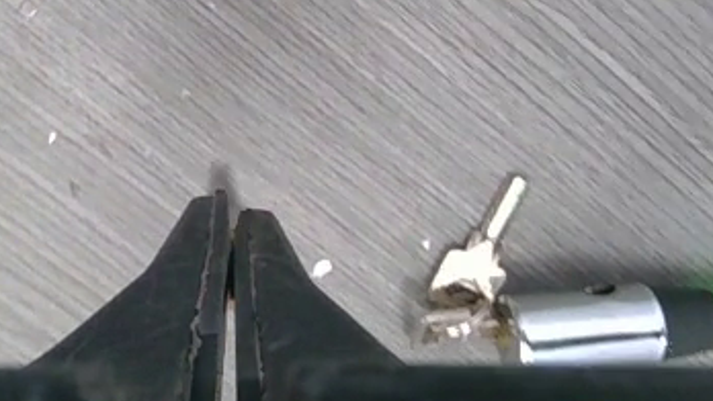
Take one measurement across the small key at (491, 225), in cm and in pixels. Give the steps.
True span ≈ 4.0 cm
Edge pixels: (454, 308), (514, 176)
Span in the image = sqrt((514 - 454)^2 + (308 - 176)^2) = 145 px
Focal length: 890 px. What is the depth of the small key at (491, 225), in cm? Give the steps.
Depth = focal length * true span / span in the image = 890 * 4.0 / 145 = 24.6 cm
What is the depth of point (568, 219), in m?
0.243
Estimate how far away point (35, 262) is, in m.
0.240
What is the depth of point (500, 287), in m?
0.248
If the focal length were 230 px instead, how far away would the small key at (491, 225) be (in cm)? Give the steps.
Depth = focal length * true span / span in the image = 230 * 4.0 / 145 = 6.3 cm
